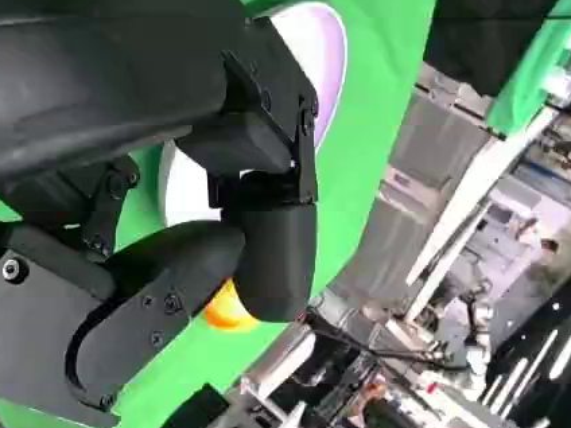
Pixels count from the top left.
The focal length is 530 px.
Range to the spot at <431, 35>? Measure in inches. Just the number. 46.4
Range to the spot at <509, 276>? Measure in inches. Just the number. 181.4
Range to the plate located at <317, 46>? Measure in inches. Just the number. 16.6
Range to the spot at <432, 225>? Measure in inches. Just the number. 65.5
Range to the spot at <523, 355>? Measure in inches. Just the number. 183.3
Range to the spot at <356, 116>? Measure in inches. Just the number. 23.6
